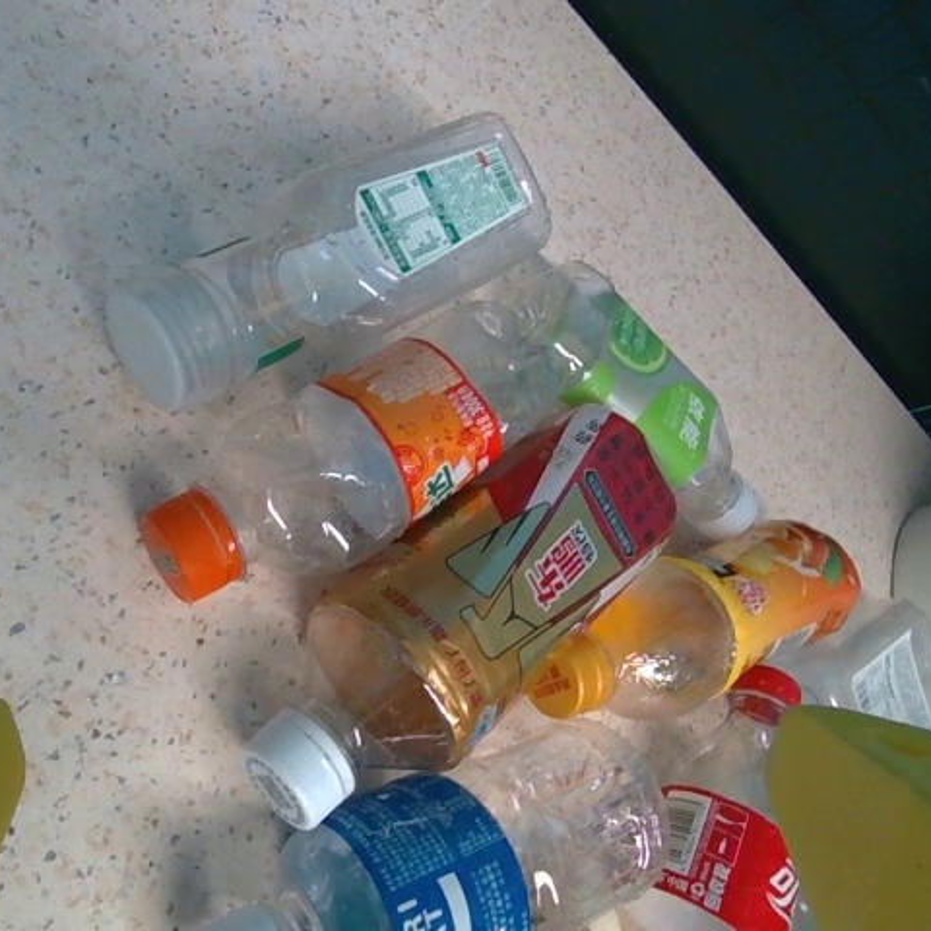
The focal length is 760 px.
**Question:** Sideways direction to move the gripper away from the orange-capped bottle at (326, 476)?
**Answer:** Right

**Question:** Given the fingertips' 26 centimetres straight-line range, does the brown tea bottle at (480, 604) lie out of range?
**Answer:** No

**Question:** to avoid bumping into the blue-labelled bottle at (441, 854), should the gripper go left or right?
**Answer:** Left

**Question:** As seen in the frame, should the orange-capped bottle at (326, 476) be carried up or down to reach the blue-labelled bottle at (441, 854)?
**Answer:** Down

